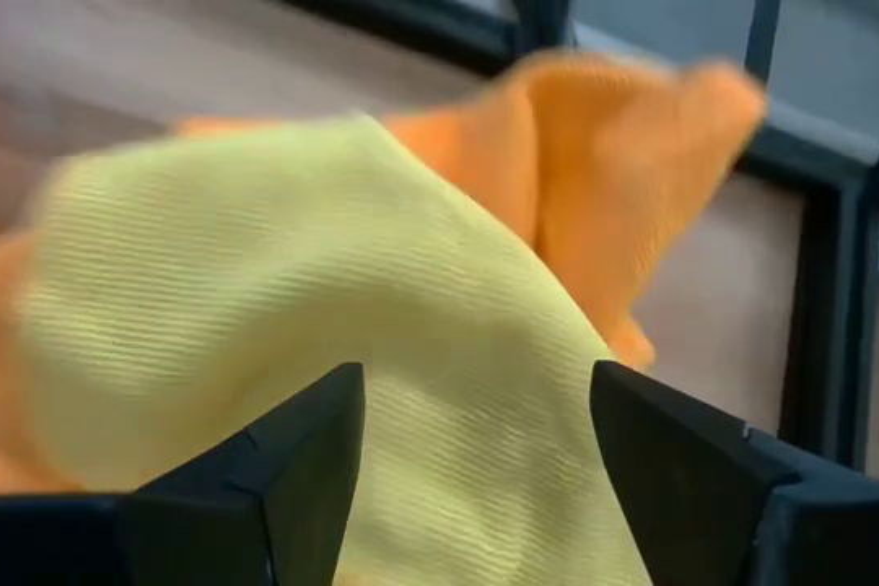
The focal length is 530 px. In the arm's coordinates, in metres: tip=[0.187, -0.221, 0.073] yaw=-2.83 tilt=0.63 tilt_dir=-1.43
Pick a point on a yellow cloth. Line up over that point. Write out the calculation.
Yellow cloth: at (264, 254)
Where the gripper would land: (454, 397)
Error right in the picture ≈ -0.052 m
Error up in the picture ≈ 0.036 m
Picture right, in the arm's axes = (cos(yaw), sin(yaw)) = (cos(-2.83), sin(-2.83)) = (-0.952, -0.307)
Picture up, in the arm's axes = (-sin(yaw), cos(yaw)) = (0.307, -0.952)
Move = error right * picture right + error up * picture up = -0.052 * (-0.952, -0.307) + 0.036 * (0.307, -0.952) = (0.061, -0.018) m
Goal = tip + move = (0.187, -0.221) + (0.061, -0.018) = (0.248, -0.239) m
Distance to move = sqrt(0.061^2 + (-0.018)^2) = 0.064 m
Already lined up (within 0.02 m)? 0.064 >= 0.02, so no
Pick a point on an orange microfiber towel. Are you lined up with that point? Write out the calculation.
Orange microfiber towel: at (593, 147)
Where the gripper would land: (454, 397)
Error right in the picture ≈ 0.040 m
Error up in the picture ≈ 0.073 m
Picture right, in the arm's axes = (cos(yaw), sin(yaw)) = (cos(-2.83), sin(-2.83)) = (-0.952, -0.307)
Picture up, in the arm's axes = (-sin(yaw), cos(yaw)) = (0.307, -0.952)
Move = error right * picture right + error up * picture up = 0.040 * (-0.952, -0.307) + 0.073 * (0.307, -0.952) = (-0.016, -0.082) m
Goal = tip + move = (0.187, -0.221) + (-0.016, -0.082) = (0.171, -0.303) m
Distance to move = sqrt((-0.016)^2 + (-0.082)^2) = 0.084 m
Lined up (within 0.02 m)? 0.084 >= 0.02, so no
